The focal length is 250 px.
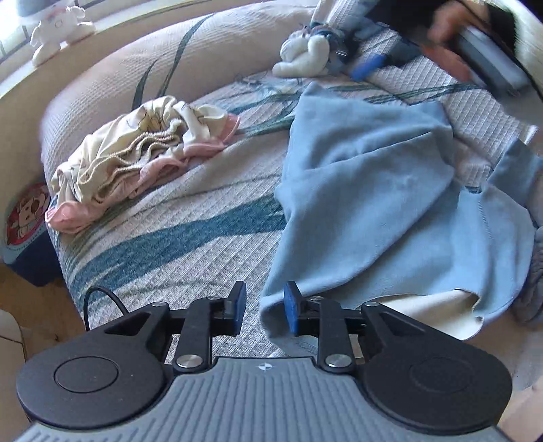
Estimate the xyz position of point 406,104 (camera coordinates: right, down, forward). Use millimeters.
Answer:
(250, -214, 359)

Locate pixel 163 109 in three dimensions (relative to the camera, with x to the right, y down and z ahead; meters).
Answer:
(-0.132, -0.151, 0.287)

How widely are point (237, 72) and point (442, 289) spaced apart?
0.46 meters

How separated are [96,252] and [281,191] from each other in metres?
0.20

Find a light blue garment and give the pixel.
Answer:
(373,190)

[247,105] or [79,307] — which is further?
[247,105]

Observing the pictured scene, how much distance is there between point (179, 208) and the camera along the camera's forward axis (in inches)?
9.55

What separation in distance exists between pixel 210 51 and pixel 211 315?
0.46 m

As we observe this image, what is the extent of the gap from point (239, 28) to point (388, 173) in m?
0.43

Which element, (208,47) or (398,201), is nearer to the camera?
(398,201)

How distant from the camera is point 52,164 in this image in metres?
0.30

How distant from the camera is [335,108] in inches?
12.61

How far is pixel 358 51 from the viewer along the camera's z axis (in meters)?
0.37

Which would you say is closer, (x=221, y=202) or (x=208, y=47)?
(x=221, y=202)

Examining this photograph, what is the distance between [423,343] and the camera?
0.06 m

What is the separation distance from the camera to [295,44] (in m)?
0.38

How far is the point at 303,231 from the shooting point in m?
0.21

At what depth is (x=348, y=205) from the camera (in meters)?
0.23
